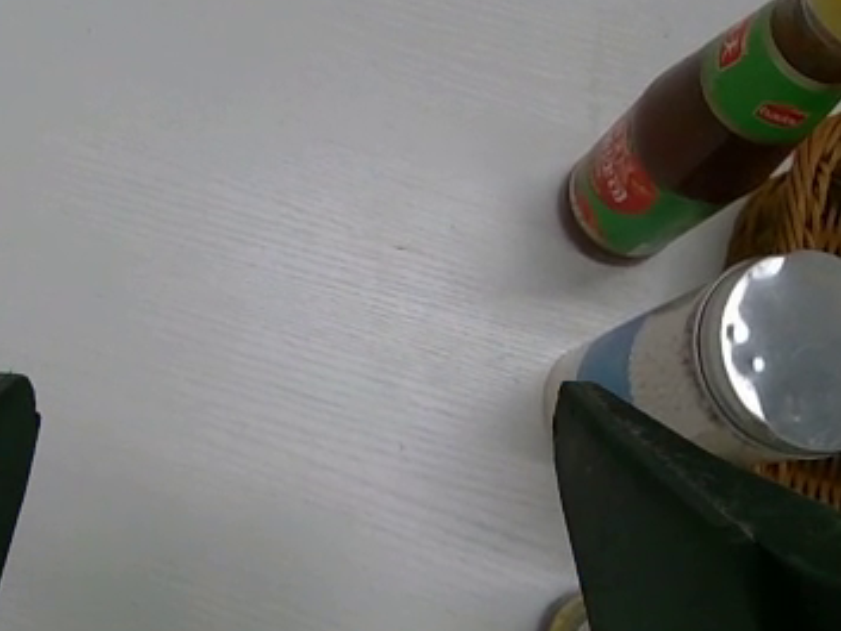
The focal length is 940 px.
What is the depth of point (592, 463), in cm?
12.9
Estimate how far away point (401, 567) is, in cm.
37.6
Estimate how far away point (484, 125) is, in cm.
42.6
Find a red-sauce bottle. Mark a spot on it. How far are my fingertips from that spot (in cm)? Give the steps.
Where the fingertips would meet: pixel (289, 400), depth ≈ 14.9 cm
Red-sauce bottle: pixel (718, 120), depth ≈ 29.4 cm
Ahead = object depth - fingertip depth = 29.4 - 14.9 = 14.5 cm
Right of the fingertips ≈ 13.0 cm
Down from the fingertips ≈ -7.2 cm
Distance = √(ahead² + right² + down²) = √(14.5² + 13.0² + (-7.2)²) = 20.8 cm
